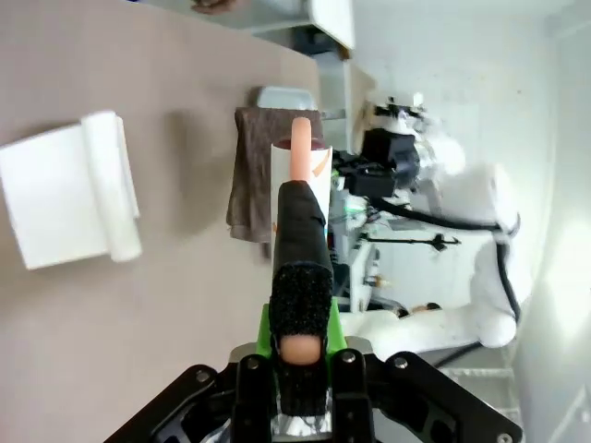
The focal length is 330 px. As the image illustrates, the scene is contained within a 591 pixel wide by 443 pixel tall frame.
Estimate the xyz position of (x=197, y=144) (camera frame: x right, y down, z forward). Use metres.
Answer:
(-0.143, -0.128, 0.427)

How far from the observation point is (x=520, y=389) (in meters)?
3.072

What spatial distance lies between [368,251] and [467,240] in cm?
155.1

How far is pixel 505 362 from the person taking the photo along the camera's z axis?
3.464 meters

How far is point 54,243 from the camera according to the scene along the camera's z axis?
0.214 meters

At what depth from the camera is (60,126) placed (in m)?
0.231

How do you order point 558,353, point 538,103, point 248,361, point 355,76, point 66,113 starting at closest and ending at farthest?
point 248,361 < point 66,113 < point 355,76 < point 558,353 < point 538,103

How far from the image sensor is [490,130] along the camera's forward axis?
297.8 centimetres

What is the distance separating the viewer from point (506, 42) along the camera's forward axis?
8.313ft

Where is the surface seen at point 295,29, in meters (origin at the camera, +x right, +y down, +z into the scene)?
(-0.072, -2.196, 3.041)

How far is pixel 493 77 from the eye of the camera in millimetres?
2752

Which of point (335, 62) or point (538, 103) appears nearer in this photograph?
point (538, 103)

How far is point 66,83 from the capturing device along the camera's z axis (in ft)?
0.744

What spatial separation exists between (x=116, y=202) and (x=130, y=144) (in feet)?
0.471

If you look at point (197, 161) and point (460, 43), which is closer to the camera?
point (197, 161)

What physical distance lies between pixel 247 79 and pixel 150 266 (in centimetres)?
36.1

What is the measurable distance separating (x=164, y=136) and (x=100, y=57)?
0.428 feet
